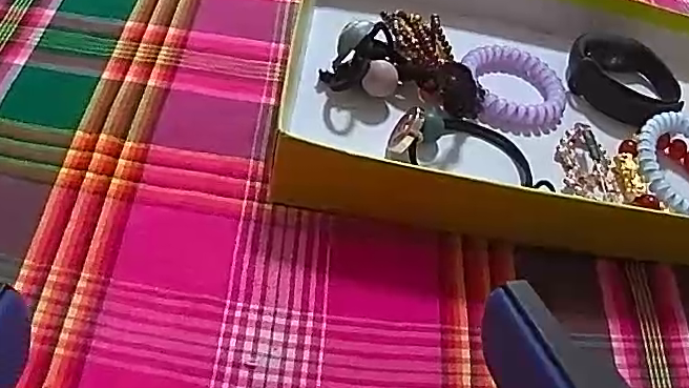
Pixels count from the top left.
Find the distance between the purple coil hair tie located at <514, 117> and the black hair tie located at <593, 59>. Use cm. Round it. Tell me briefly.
Estimated: 7 cm.
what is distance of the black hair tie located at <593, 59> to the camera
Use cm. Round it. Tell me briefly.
Roughly 30 cm from the viewpoint.
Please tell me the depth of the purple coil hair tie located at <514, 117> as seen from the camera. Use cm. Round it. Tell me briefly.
26 cm, roughly.
